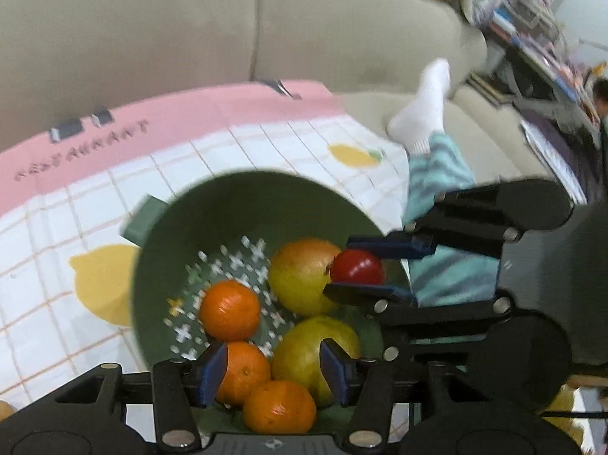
1. Printed on a clear overhead transparency and flipped over, which side of the green colander would the small red fruit at (352, 266) show up on, right or left?
left
2. If a wiper moved leftward across the whole photo, which would it pass later, the small orange fruit at (229, 308) or the small red fruit at (352, 266)?
the small orange fruit
